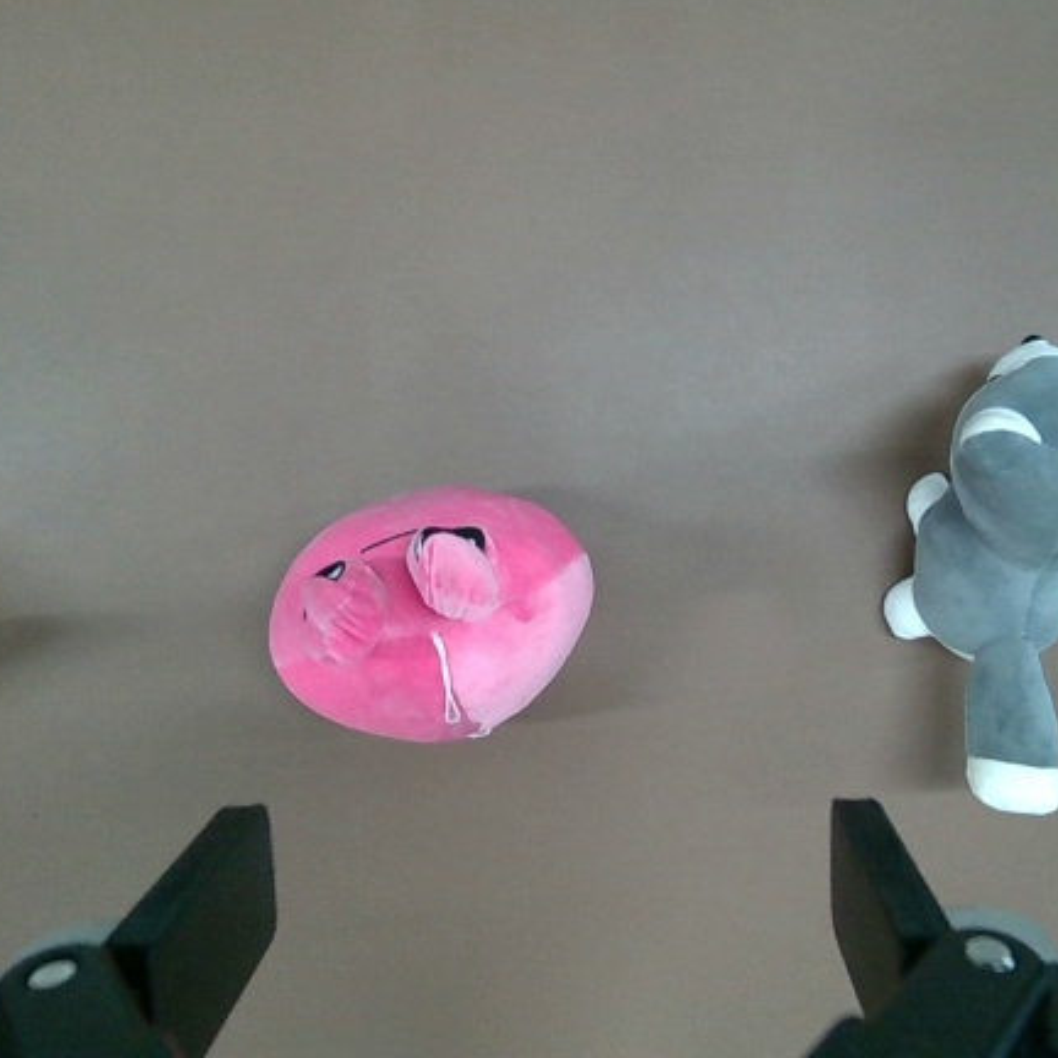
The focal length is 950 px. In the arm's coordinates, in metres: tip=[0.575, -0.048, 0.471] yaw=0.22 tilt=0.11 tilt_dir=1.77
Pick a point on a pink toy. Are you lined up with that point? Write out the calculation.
Pink toy: at (432, 611)
Spot straight below the gripper: (591, 569)
Error right in the picture ≈ -0.079 m
Error up in the picture ≈ -0.011 m
Picture right, in the arm's axes = (cos(yaw), sin(yaw)) = (cos(0.22), sin(0.22)) = (0.976, 0.218)
Picture up, in the arm's axes = (-sin(yaw), cos(yaw)) = (-0.218, 0.976)
Move = error right × picture right + error up × picture up = -0.079 × (0.976, 0.218) + (-0.011) × (-0.218, 0.976) = (-0.075, -0.028) m
Goal = tip + move = (0.575, -0.048) + (-0.075, -0.028) = (0.500, -0.076) m
Length of the move = √((-0.075)² + (-0.028)²) = 0.080 m
Lined up (within 0.02 m)? 0.080 ≥ 0.02, so no
